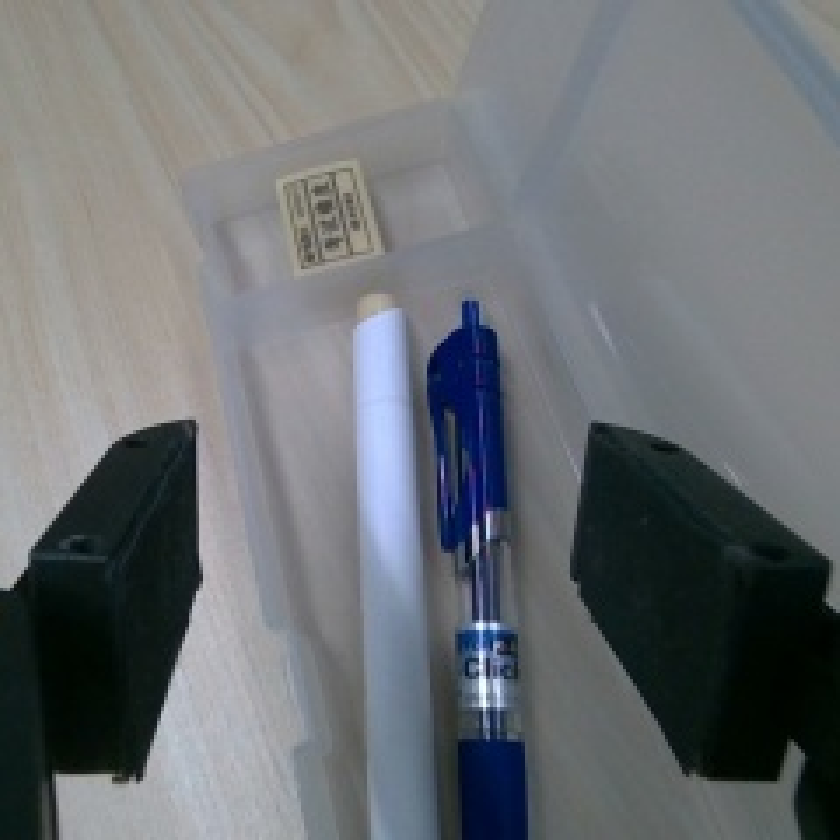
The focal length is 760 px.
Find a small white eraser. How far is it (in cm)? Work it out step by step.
Pixel: (334, 236)
Edge pixels: (286, 227), (370, 204)
Size in pixels = sqrt((370 - 286)^2 + (227 - 204)^2) = 87 px
Real size: about 2.2 cm
Depth = focal length * real size / size in pixels = 760 * 2.2 / 87 = 19.2 cm
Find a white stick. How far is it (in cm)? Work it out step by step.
Pixel: (393, 610)
Edge pixels: (362, 568), (421, 565)
Size in pixels = sqrt((421 - 362)^2 + (568 - 565)^2) = 59 px
Real size: about 1.2 cm
Depth = focal length * real size / size in pixels = 760 * 1.2 / 59 = 15.5 cm
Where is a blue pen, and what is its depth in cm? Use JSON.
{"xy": [467, 358], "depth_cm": 16.7}
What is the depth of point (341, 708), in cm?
15.2
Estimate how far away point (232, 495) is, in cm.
17.5
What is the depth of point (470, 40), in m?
0.220
